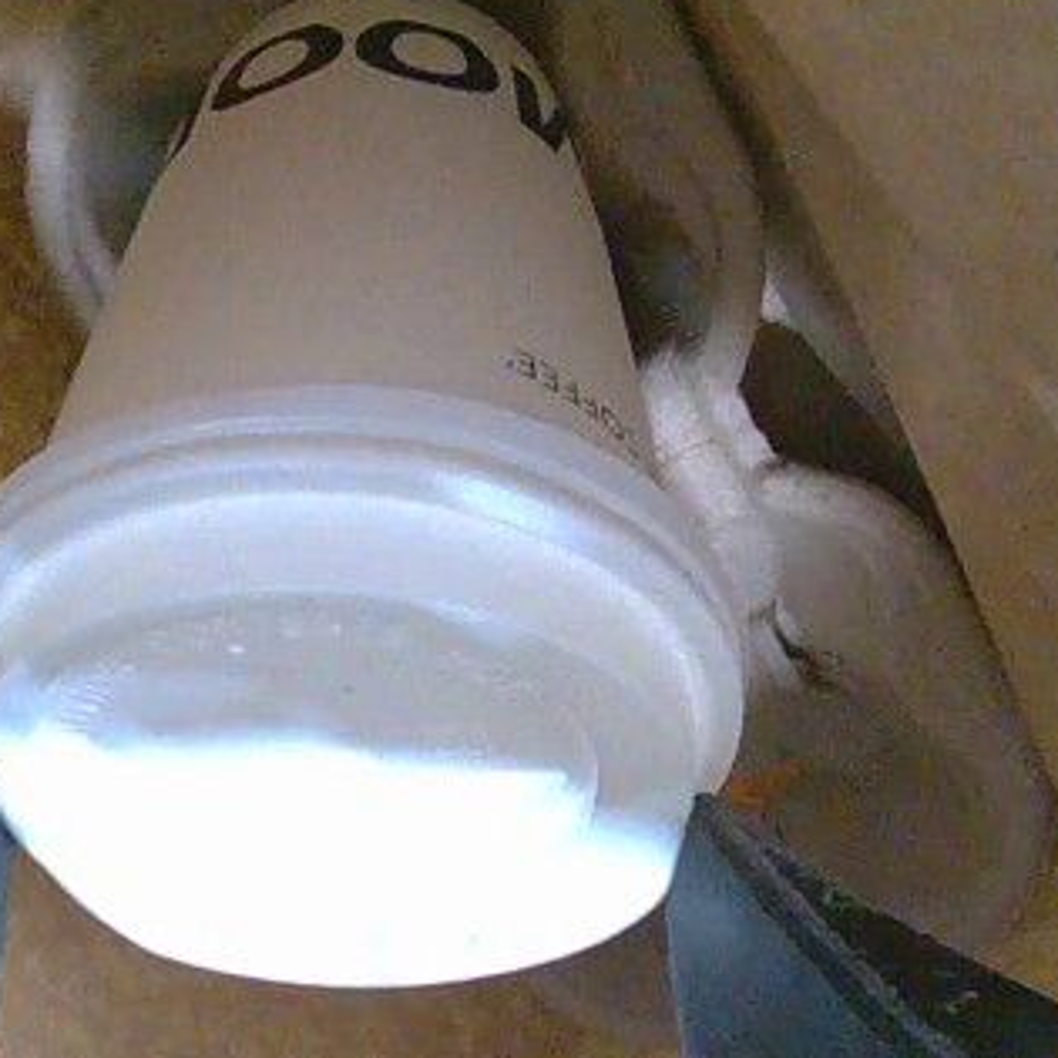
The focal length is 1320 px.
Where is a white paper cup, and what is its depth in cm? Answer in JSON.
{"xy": [347, 666], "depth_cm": 12.7}
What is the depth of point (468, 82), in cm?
18.8
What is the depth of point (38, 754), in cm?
13.7
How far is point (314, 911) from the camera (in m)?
0.148
